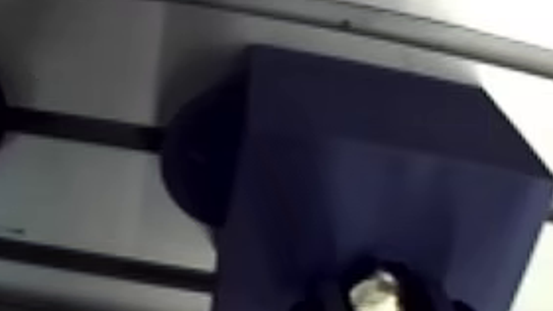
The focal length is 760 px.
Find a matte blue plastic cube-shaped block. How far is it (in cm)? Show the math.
Pixel: (386, 170)
Opposite edges: (222, 216), (547, 207)
Span in pixels = √((547 - 222)² + (216 - 207)²) = 325 px
Actual span ≈ 7.9 cm
Depth = focal length · actual span / span in pixels = 760 · 7.9 / 325 = 18.5 cm
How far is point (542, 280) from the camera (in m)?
0.26
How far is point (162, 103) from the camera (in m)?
0.23
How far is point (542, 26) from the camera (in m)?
0.22
